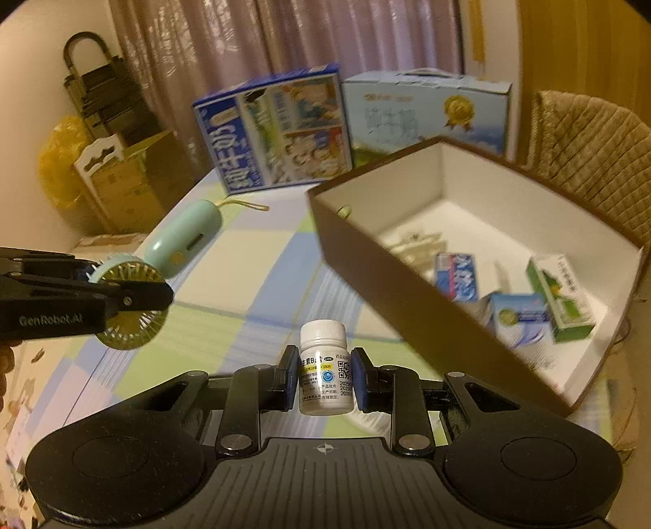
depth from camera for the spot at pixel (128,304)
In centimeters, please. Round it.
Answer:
I'd say 14 centimetres.
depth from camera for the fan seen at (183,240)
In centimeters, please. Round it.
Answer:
I'd say 19 centimetres.
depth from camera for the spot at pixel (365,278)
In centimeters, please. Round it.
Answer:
I'd say 32 centimetres.
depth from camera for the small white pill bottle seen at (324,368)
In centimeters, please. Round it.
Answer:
I'd say 13 centimetres.
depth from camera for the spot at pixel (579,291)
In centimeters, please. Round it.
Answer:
I'd say 27 centimetres.
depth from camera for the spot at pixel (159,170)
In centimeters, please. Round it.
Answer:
I'd say 108 centimetres.
